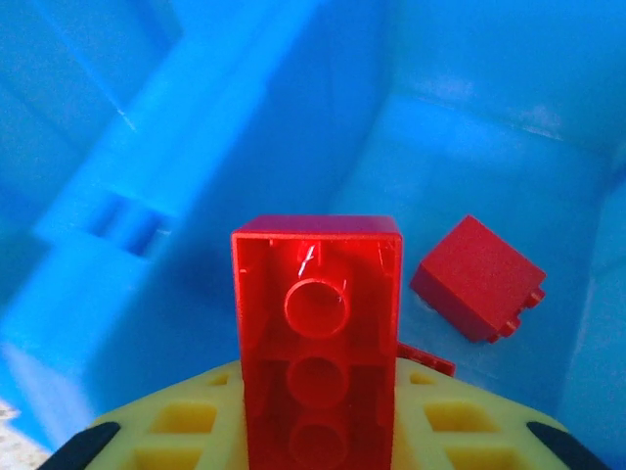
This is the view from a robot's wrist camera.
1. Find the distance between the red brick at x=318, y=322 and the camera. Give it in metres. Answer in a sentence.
The camera is 0.075 m from the red brick at x=318, y=322.
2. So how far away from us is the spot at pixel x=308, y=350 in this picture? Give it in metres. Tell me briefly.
0.077 m, roughly.
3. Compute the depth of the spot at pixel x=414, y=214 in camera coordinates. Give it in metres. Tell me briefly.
About 0.197 m from the camera.
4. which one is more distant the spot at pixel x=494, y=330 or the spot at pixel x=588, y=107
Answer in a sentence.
The spot at pixel x=588, y=107, it's more distant.
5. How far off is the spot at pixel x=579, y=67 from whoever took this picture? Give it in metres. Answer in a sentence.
I'd estimate 0.169 m.
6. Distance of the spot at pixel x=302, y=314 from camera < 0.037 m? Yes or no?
no
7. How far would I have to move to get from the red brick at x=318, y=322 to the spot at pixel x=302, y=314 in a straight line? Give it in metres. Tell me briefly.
Roughly 0.003 m.
